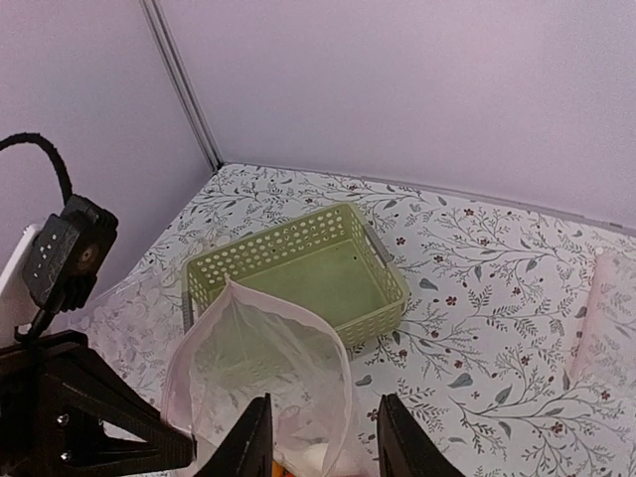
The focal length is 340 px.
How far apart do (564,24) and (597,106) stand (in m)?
0.144

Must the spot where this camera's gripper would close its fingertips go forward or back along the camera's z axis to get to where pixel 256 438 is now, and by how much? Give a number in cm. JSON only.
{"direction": "back", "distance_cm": 2.1}

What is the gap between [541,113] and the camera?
0.446m

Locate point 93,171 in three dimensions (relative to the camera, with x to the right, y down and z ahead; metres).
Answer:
(-0.460, -0.133, 0.579)

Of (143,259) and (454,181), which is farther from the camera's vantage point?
(143,259)

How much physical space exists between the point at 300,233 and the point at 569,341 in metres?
0.453

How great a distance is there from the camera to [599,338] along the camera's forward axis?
1.185ft

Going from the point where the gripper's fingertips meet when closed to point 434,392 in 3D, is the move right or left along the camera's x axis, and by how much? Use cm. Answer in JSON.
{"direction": "right", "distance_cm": 14.7}

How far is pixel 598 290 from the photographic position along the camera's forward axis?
40.9 centimetres

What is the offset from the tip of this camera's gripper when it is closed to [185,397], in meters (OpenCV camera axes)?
(-0.068, 0.028, 0.053)

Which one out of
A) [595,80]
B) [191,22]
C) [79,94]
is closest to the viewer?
[595,80]

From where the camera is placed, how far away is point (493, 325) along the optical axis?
428 millimetres

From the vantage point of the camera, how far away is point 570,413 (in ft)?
1.023

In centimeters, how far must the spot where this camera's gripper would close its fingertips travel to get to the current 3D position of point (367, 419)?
34.3

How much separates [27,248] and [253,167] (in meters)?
0.723

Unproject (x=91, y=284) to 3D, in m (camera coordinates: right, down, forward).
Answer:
(-0.120, 0.025, 0.150)

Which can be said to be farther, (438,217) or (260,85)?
(260,85)

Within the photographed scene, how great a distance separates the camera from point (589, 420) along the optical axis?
29.5 cm

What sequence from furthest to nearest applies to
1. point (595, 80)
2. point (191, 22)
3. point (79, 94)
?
1. point (191, 22)
2. point (79, 94)
3. point (595, 80)

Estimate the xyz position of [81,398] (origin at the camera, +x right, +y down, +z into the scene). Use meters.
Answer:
(-0.105, 0.072, 0.112)

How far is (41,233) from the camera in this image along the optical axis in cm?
11.7

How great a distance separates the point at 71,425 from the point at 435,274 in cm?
49.7

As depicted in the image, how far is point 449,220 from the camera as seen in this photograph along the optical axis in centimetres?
57.8

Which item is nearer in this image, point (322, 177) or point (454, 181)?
point (454, 181)

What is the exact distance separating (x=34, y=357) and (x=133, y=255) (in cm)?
67.0

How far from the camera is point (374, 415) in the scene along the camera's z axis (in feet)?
1.255

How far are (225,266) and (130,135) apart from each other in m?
0.386
